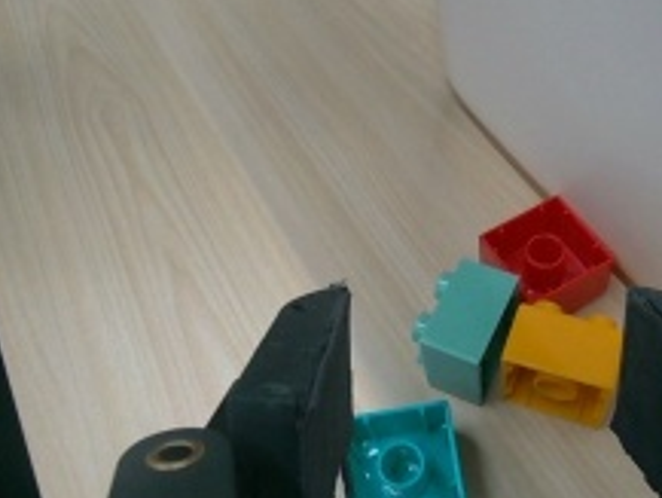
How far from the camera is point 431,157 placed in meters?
0.267

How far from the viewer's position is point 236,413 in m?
0.072

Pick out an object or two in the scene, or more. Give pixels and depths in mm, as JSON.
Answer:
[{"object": "red brick", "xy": [550, 252], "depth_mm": 210}, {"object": "turquoise brick", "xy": [401, 468], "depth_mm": 183}, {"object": "orange brick", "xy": [562, 365], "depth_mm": 172}]

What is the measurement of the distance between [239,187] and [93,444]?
0.111 metres

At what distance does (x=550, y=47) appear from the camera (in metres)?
0.179

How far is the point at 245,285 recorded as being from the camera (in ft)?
0.819

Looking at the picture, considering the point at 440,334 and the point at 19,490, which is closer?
the point at 440,334

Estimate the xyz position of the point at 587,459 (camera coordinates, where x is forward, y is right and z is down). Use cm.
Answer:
(18.5, 7.6, 6.3)

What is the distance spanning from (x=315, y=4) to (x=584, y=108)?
0.646 feet

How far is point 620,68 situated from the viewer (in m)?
0.153

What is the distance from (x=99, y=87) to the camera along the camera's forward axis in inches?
13.14

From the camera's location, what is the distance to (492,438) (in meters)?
0.196

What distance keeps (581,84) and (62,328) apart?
0.198 meters

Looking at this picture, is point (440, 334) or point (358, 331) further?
point (358, 331)

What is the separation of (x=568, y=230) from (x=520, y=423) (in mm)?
65

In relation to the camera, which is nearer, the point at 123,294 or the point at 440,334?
the point at 440,334

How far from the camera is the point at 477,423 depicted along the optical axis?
199 mm

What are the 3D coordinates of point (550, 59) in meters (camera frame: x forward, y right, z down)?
(0.182, 0.062, -0.053)
